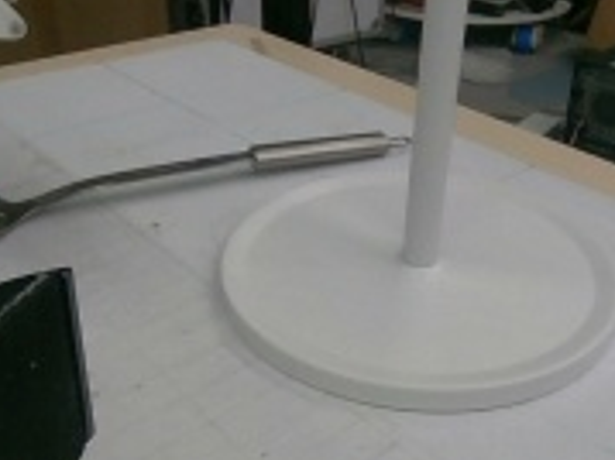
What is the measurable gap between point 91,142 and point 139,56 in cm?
20.3

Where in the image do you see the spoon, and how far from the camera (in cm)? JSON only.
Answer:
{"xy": [149, 176], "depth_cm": 48.6}

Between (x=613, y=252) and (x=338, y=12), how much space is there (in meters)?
2.36

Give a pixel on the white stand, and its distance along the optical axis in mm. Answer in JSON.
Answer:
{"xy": [424, 279], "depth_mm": 376}

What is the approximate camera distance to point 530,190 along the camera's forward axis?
1.599 ft

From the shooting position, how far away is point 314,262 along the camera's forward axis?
1.286 ft

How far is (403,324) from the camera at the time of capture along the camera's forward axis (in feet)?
1.13

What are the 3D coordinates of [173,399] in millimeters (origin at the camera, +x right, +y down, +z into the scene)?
(-56, 72, 317)

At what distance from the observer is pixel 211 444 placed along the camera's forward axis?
11.61 inches

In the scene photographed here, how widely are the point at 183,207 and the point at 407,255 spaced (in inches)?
6.02

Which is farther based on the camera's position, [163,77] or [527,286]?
[163,77]

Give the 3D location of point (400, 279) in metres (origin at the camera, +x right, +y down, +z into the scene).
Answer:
(0.047, 0.025, 0.377)

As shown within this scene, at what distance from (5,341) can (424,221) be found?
31.1cm

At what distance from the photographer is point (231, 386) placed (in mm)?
324

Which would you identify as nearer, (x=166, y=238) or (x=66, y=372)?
(x=66, y=372)

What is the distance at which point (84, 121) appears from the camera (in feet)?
1.94

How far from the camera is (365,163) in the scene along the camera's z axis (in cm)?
52.6

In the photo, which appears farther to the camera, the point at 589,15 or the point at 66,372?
the point at 589,15

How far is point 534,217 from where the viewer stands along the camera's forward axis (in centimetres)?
43.2
